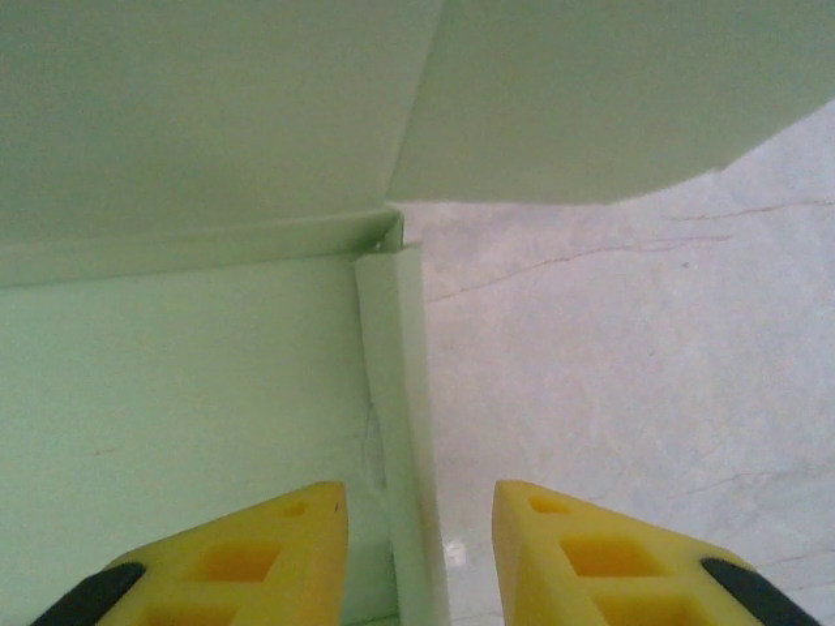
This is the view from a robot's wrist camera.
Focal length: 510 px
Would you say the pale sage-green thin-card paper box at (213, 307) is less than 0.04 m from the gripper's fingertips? no
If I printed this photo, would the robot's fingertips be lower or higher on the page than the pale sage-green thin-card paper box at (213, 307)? lower
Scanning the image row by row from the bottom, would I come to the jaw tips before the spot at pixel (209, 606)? no
